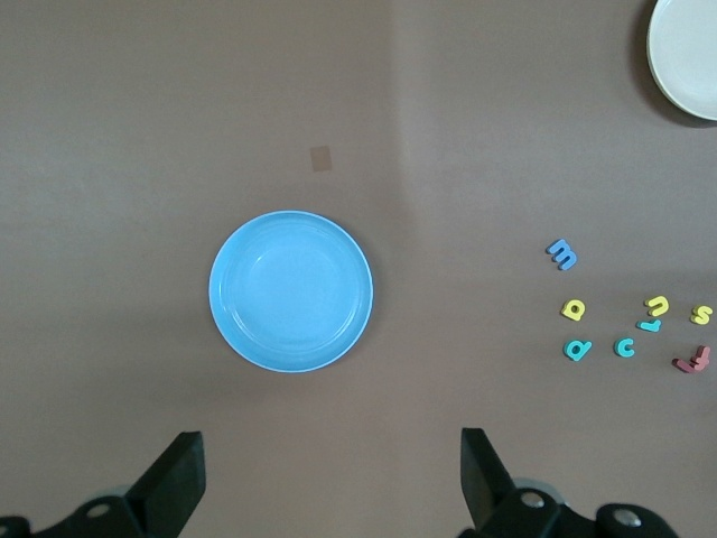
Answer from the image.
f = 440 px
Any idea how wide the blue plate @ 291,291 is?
19.9 centimetres

